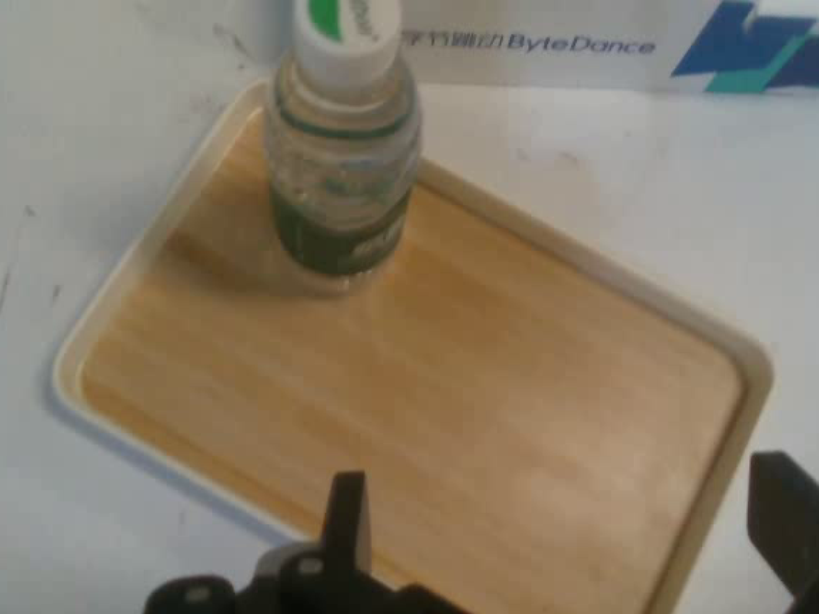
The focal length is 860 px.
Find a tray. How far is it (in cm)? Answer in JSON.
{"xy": [547, 416], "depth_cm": 41.6}
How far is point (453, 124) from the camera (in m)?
0.454
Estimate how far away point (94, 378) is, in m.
0.405
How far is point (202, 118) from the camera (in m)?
0.443
